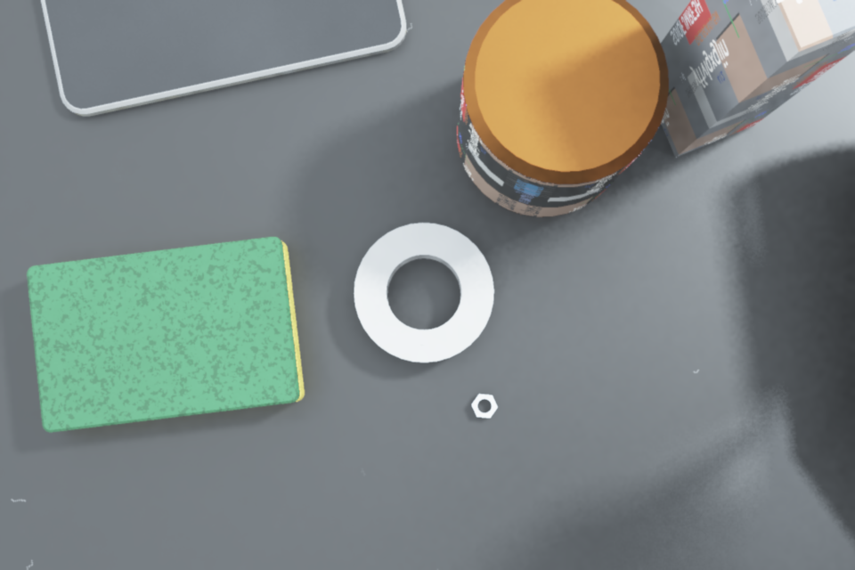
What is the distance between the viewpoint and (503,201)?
1.822 ft

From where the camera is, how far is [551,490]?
56.9cm

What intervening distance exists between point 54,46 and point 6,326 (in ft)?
0.405

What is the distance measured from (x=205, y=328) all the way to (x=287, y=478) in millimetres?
76

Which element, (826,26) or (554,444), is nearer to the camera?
(826,26)

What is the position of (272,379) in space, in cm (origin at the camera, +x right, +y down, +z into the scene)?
(-6.5, 3.9, 54.7)

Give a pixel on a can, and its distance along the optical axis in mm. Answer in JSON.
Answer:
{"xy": [558, 101], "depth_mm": 469}

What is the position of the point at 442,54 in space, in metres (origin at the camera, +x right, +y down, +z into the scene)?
(0.006, -0.102, 0.581)

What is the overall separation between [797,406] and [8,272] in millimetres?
348

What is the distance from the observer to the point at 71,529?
56.8 centimetres

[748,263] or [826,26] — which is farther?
[748,263]

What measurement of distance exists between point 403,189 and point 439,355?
0.253ft

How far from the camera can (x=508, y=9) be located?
471 millimetres

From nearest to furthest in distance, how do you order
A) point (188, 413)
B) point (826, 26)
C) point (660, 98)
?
1. point (826, 26)
2. point (660, 98)
3. point (188, 413)

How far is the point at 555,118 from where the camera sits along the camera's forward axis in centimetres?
46.8

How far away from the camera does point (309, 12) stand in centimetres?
57.4

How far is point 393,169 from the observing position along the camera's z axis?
22.76 inches

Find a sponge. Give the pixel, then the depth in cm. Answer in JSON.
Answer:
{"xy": [165, 334], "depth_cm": 54.9}

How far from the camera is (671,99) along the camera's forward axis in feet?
1.788
